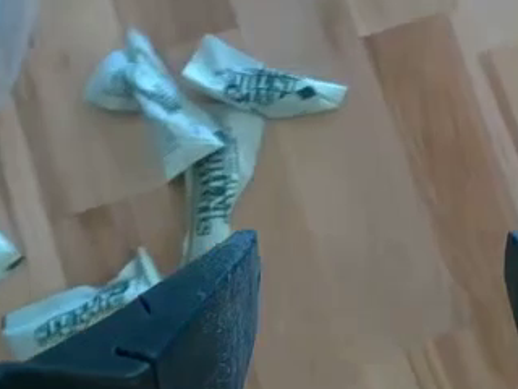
1. Please say which way the pale green-and-white Stevia packet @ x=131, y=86 must be moved horizontally for it to be centred in this photo.
right
2. So the gripper's too far from the pale green-and-white Stevia packet — which way should it move in the image, up or down?
up
